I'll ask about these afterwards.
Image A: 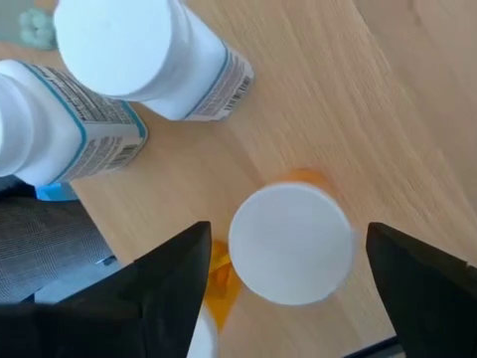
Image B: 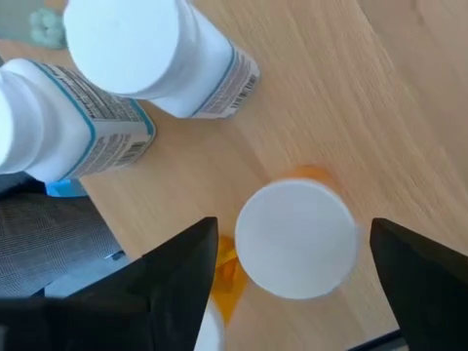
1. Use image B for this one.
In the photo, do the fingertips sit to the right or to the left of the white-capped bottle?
Right.
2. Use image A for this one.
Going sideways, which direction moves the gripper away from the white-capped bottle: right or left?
Right.
